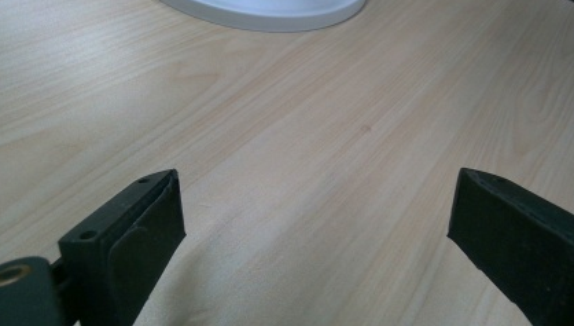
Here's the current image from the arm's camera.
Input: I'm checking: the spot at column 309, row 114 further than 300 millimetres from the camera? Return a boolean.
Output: False
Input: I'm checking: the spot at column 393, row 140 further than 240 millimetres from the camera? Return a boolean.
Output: False
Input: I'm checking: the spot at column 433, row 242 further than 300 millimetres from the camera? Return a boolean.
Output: False
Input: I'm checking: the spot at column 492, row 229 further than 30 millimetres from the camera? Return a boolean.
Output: True
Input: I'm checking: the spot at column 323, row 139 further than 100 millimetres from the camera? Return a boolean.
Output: True
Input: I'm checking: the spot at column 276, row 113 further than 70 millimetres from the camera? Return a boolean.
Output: True
